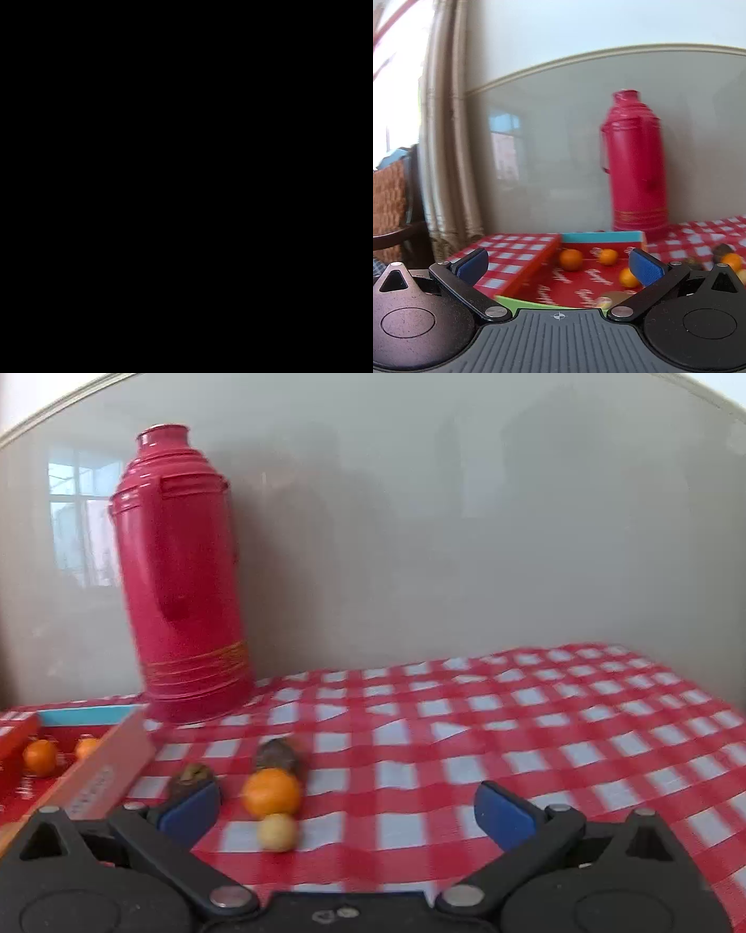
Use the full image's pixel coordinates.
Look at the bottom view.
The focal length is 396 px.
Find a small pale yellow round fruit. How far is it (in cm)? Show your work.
Position in the image: (279, 831)
Opposite edges: (256, 833), (299, 833)
Span in pixels = 299 - 256 = 43 px
Real span ≈ 2.7 cm
Distance = focal length · real span / span in pixels = 396 · 2.7 / 43 = 24.9 cm
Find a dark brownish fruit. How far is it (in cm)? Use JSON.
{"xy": [279, 754], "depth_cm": 29.4}
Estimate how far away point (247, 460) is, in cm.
46.5
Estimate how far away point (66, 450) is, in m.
0.437
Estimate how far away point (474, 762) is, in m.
0.304
